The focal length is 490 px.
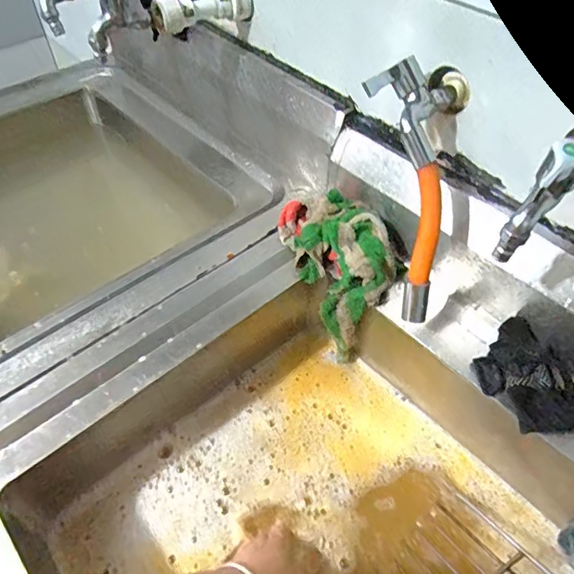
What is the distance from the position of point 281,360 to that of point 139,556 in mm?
281

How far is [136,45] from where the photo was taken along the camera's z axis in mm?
922

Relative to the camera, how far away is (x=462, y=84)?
494mm

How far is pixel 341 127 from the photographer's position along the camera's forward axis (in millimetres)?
612

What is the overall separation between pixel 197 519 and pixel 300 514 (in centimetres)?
11.2

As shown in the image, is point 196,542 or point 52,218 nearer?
point 196,542

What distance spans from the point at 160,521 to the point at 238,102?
58.9 centimetres

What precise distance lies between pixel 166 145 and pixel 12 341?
2.366 feet

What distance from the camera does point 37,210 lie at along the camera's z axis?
44.80 inches

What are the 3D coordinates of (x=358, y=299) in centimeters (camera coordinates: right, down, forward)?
(8.3, 1.5, 57.2)

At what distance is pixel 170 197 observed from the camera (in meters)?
1.283

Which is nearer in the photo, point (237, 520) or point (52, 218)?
point (237, 520)

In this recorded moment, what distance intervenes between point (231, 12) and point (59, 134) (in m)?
0.534

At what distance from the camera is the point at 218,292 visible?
57.7 centimetres

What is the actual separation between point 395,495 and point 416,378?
16.0 centimetres

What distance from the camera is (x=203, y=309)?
0.560 metres

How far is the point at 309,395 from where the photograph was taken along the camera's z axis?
63.2 centimetres

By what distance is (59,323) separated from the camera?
0.539 m

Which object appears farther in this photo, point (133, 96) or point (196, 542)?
point (133, 96)

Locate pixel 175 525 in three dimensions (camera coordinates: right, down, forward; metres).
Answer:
(-0.119, 0.255, 0.526)

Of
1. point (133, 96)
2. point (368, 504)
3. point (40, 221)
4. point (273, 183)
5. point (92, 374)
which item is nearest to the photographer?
point (92, 374)

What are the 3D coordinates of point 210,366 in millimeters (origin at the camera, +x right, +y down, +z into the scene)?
(-87, 90, 556)

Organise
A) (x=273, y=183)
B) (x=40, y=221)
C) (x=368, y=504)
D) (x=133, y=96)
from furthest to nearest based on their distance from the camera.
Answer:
(x=40, y=221) → (x=133, y=96) → (x=273, y=183) → (x=368, y=504)
